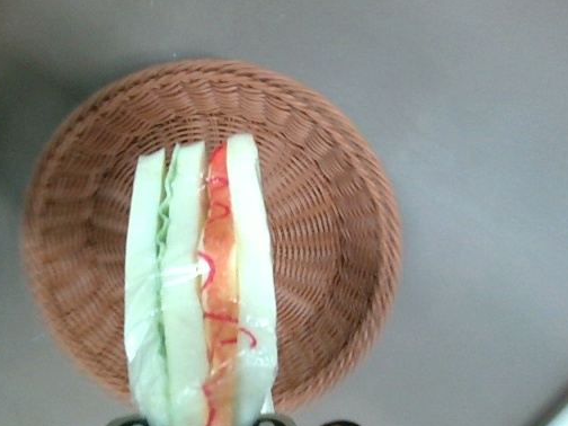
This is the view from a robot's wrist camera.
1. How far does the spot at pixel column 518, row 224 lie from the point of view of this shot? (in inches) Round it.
Roughly 16 in from the viewpoint.
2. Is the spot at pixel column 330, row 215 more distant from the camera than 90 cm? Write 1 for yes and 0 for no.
0
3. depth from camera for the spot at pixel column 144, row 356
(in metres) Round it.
Maybe 0.12 m.
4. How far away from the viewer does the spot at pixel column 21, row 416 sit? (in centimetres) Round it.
I'd say 42 cm.
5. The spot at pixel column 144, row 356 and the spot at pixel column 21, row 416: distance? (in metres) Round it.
Roughly 0.41 m.
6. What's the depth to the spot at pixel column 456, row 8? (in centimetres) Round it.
35 cm.
